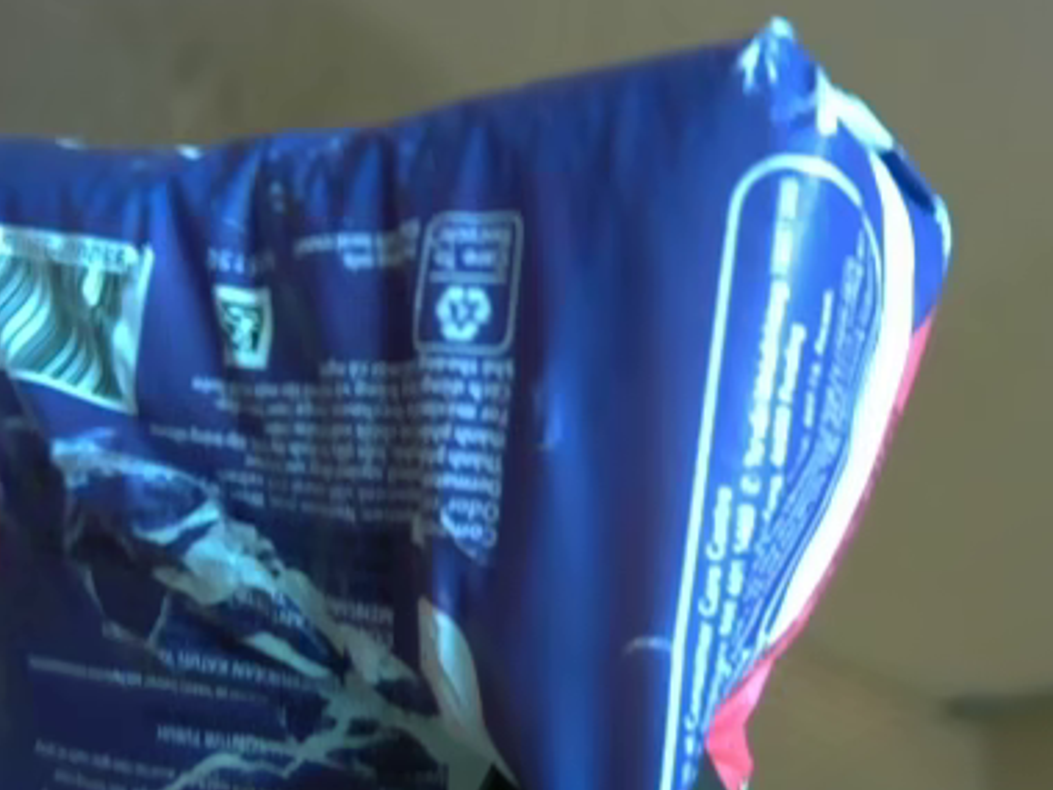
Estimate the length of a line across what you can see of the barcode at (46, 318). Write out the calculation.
Physical size ≈ 1.7 cm
Opposite edges: (38, 381), (59, 232)
Size in the image = √((59 − 38)² + (381 − 232)²) = 150 px
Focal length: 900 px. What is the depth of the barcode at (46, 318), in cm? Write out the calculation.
Distance = focal length × physical size / size in the image = 900 × 1.7 / 150 = 10.2 cm
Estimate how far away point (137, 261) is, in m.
0.097
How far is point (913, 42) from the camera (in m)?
0.233
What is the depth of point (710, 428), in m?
0.074
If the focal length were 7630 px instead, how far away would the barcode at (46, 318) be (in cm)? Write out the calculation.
Distance = focal length × physical size / size in the image = 7630 × 1.7 / 150 = 86.5 cm
